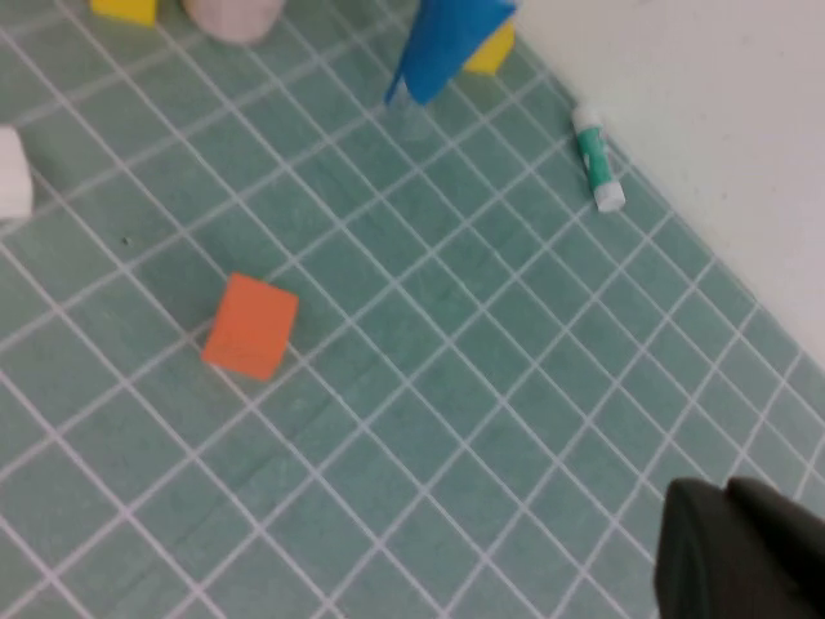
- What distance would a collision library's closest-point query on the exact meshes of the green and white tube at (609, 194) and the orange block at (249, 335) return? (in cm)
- 28.6cm.
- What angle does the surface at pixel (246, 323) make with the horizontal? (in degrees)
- 6°.
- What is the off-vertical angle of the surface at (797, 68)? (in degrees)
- 2°.
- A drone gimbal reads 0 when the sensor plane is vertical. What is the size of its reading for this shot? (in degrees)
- 53°.
